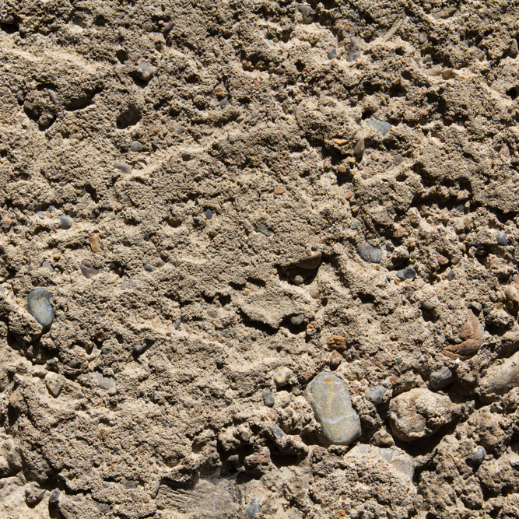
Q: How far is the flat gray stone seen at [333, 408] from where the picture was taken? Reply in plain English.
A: Measured from the camera, the flat gray stone seen at [333, 408] is 0.391 m away.
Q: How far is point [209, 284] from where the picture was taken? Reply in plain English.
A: Measured from the camera, point [209, 284] is 0.389 m away.
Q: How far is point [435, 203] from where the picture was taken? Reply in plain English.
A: Measured from the camera, point [435, 203] is 0.405 m away.
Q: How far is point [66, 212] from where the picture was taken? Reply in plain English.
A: Measured from the camera, point [66, 212] is 0.388 m away.
